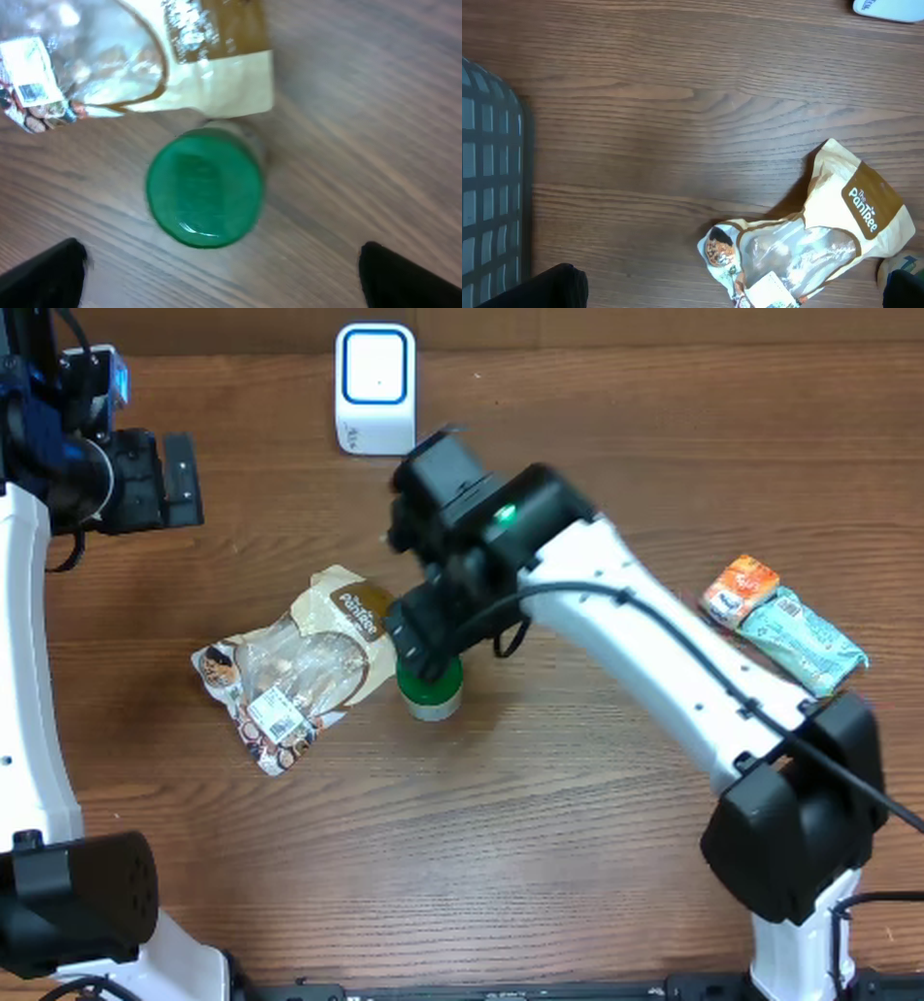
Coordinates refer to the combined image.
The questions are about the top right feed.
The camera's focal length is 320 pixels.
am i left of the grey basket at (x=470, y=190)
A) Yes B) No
B)
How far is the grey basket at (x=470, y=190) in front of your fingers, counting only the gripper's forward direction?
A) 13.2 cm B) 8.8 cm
A)
